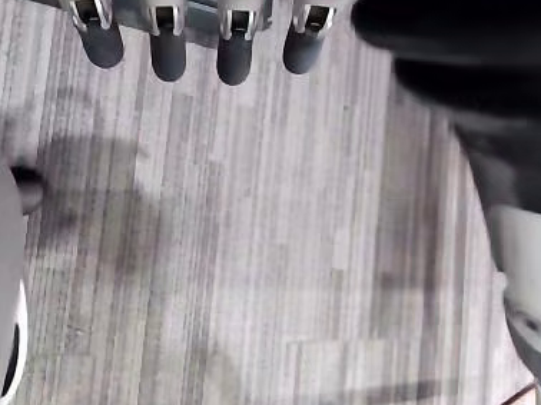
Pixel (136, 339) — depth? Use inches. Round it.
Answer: about 24 in
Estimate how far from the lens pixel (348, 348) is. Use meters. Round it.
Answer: about 0.80 m
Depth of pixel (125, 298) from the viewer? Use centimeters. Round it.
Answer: about 60 cm
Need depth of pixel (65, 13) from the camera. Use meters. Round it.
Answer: about 0.55 m
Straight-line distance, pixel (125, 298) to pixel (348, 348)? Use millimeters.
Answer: about 405 mm
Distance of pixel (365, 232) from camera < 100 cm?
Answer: yes
